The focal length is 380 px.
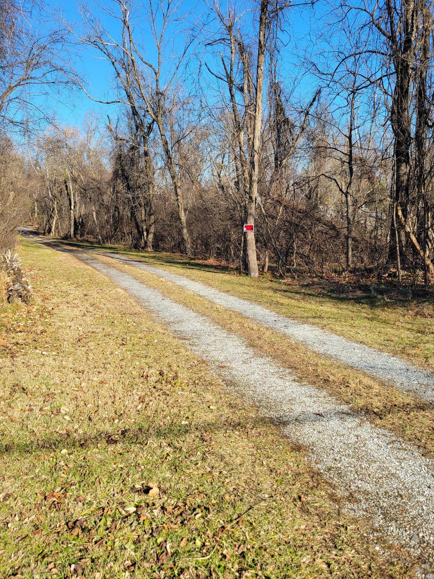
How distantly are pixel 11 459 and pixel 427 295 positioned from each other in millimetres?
9388

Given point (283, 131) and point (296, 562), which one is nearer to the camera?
point (296, 562)

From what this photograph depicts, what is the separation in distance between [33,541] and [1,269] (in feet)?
23.9

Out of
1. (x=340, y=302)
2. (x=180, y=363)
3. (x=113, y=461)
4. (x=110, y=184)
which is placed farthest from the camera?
(x=110, y=184)

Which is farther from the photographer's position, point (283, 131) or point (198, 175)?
point (198, 175)

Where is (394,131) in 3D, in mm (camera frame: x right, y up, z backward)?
(4789, 4253, -10258)

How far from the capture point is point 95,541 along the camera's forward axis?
7.80 feet

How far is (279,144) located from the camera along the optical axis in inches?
657

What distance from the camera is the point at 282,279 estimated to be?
14.1m

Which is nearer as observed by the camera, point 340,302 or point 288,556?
point 288,556

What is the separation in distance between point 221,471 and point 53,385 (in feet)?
8.49

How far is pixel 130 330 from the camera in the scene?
275 inches

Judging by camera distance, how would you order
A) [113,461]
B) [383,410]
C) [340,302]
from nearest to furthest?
[113,461]
[383,410]
[340,302]

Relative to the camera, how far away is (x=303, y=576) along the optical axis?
213 cm

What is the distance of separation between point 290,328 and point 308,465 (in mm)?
4294

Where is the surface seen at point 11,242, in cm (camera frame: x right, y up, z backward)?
(-574, 130, -1076)

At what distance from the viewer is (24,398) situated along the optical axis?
4.34 metres

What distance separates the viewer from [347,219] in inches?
566

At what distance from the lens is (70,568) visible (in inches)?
86.1

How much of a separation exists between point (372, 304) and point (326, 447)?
6.84 meters

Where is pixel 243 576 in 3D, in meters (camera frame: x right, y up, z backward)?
(0.15, -1.61, -2.13)

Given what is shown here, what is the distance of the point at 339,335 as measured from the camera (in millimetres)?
6859

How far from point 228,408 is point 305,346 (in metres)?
2.49
